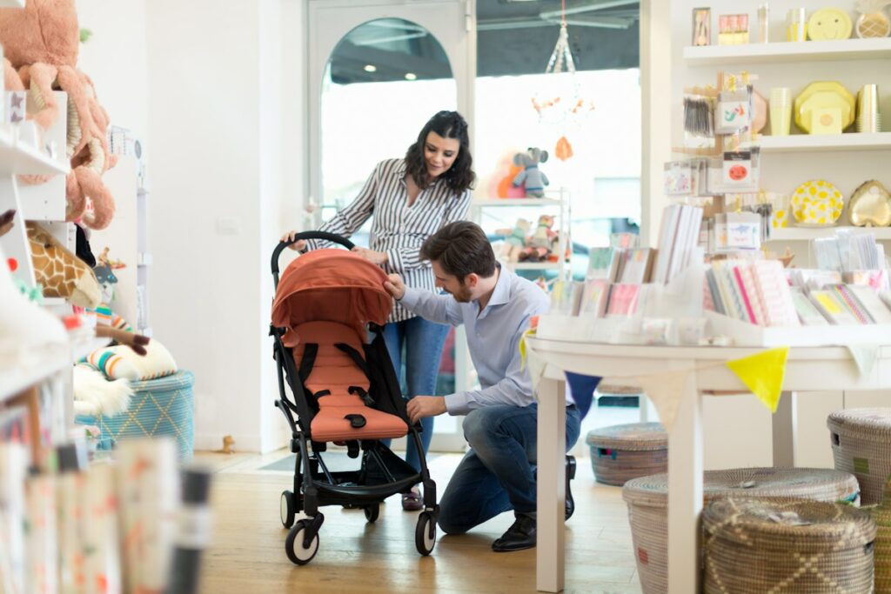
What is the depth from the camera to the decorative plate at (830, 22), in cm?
395.9
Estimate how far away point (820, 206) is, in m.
4.02
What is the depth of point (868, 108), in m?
3.93
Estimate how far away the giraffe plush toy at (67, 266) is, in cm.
246.5
